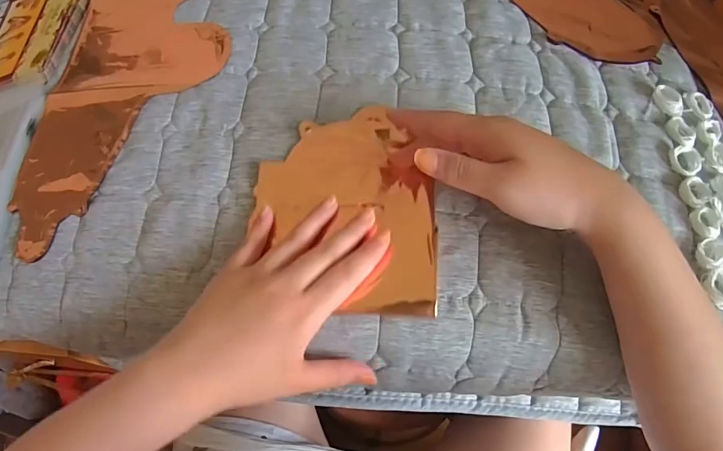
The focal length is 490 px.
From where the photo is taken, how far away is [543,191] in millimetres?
282

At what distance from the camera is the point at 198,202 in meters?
0.372

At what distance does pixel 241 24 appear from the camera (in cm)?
45.5

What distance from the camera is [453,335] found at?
32.8cm

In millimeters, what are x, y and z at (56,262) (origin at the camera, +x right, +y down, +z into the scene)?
(-259, 21, 358)

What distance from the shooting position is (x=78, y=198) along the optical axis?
14.91 inches

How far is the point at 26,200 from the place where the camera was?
38.1 cm

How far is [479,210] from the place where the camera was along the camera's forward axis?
1.186 ft

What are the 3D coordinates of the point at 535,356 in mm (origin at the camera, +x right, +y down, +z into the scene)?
(128, 89, 329)

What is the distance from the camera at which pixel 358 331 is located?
33.2cm

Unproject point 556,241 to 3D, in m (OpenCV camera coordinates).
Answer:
(0.148, 0.006, 0.350)

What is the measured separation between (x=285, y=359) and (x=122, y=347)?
0.514 ft

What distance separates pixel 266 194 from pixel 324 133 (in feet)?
0.230

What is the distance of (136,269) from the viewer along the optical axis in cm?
35.2
